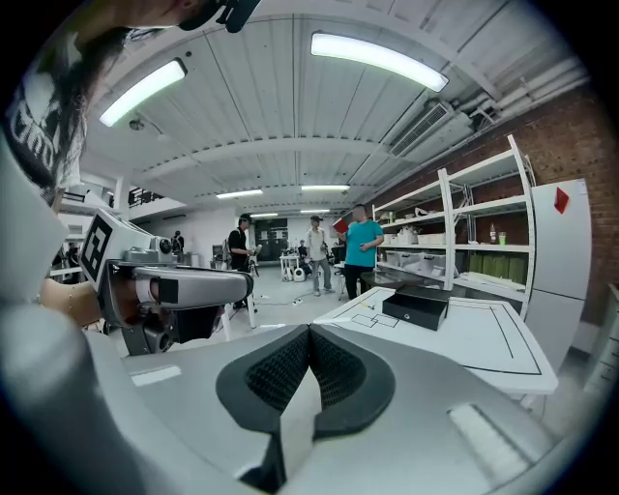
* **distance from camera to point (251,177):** 342cm
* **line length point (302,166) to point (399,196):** 254cm
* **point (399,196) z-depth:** 324cm
